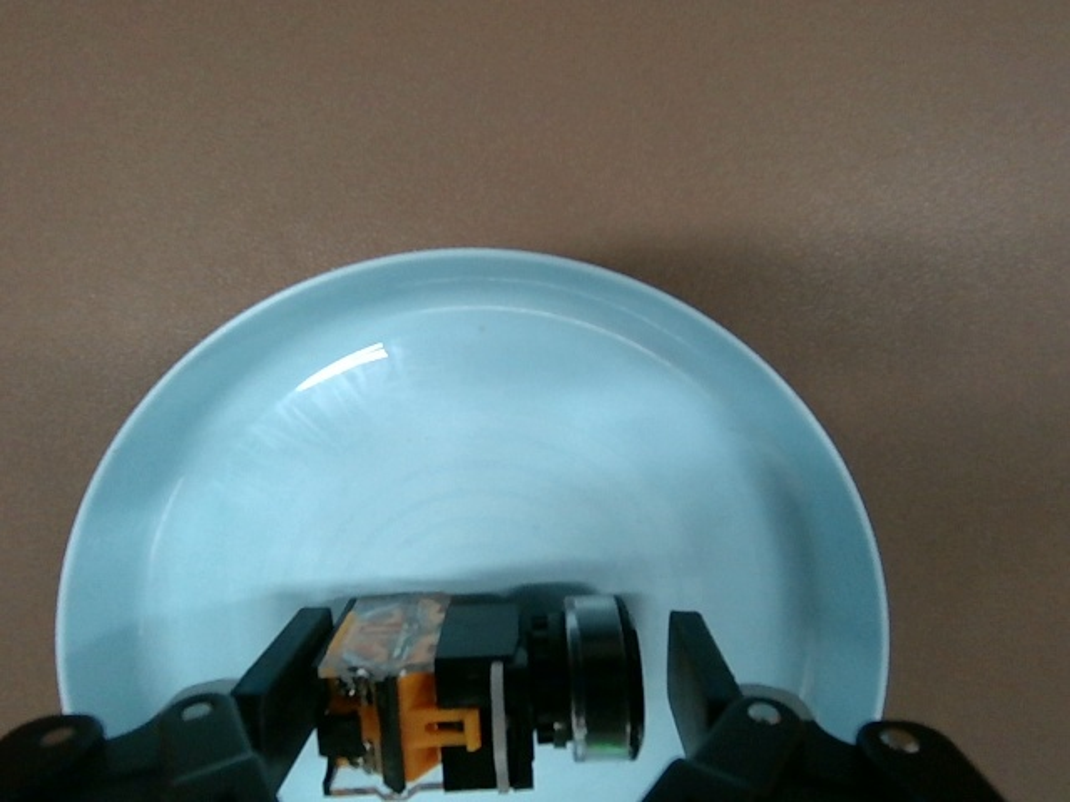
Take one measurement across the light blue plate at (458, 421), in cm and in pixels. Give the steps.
Physical span ≈ 17.0 cm
Edges: (105, 457), (881, 584)
Apparent span = √((881 - 105)² + (584 - 457)²) = 786 px
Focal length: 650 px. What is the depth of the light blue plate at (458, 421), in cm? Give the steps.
Depth = focal length · physical span / apparent span = 650 · 17.0 / 786 = 14.1 cm
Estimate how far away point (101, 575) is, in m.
0.143
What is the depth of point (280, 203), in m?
0.149
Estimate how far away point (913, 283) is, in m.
0.155
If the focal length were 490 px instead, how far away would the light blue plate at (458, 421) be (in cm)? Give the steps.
Depth = focal length · physical span / apparent span = 490 · 17.0 / 786 = 10.6 cm
